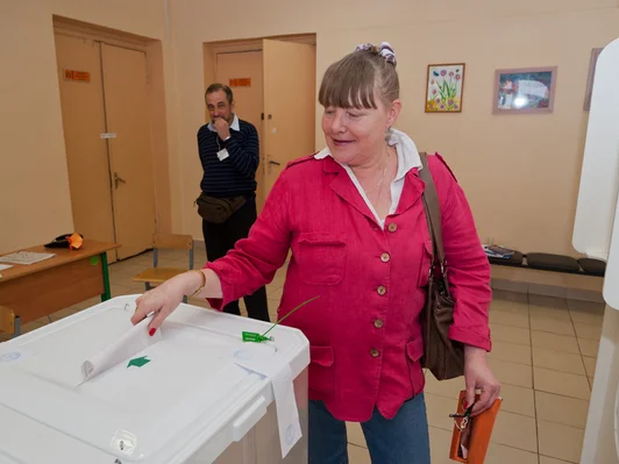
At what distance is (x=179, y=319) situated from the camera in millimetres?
989

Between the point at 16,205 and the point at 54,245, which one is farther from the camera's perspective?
the point at 16,205

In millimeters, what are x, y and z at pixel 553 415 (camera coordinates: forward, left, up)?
(2378, -1235, -933)

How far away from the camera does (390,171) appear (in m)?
1.13

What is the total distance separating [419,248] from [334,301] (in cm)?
23

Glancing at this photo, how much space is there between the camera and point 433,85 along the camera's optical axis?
411 cm

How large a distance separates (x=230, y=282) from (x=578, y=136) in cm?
368

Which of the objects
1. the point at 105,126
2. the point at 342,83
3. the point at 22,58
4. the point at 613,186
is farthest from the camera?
the point at 105,126

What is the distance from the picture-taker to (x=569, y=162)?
12.6 ft

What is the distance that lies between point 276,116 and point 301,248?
3.65 metres

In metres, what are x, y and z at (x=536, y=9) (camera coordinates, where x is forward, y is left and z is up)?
(3.71, -1.80, 1.76)

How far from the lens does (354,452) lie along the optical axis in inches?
80.8

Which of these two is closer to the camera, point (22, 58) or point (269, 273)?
point (269, 273)

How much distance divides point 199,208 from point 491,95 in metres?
2.65

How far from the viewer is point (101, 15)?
4.24 metres

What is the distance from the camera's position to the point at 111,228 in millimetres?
4791

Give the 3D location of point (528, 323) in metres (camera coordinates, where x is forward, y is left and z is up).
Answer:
(3.51, -1.64, -0.69)

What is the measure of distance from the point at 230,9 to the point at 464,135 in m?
2.76

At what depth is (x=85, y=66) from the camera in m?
4.32

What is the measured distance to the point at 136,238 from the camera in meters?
5.15

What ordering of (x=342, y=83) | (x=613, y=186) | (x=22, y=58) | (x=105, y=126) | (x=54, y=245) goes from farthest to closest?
1. (x=105, y=126)
2. (x=22, y=58)
3. (x=54, y=245)
4. (x=613, y=186)
5. (x=342, y=83)

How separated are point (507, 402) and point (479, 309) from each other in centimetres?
165

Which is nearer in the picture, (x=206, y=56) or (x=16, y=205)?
(x=16, y=205)
